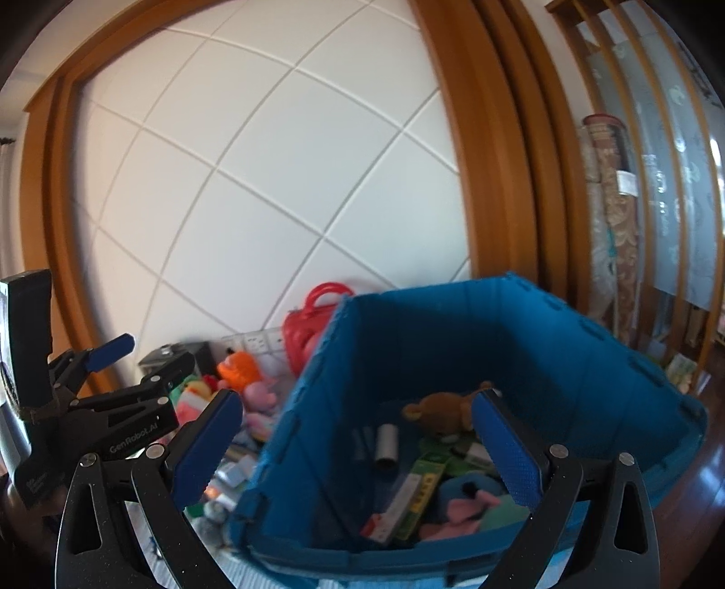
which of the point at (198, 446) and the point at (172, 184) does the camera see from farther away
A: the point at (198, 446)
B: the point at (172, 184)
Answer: B
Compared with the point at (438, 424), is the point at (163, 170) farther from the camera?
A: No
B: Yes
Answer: B
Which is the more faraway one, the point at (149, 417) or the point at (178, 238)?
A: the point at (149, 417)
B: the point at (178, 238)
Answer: B
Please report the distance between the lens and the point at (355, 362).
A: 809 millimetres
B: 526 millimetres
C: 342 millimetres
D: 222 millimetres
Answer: B
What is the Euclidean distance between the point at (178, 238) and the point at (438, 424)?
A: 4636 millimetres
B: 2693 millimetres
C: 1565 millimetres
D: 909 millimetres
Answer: D
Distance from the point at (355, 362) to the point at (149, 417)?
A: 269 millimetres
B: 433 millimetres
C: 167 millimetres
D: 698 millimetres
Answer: B
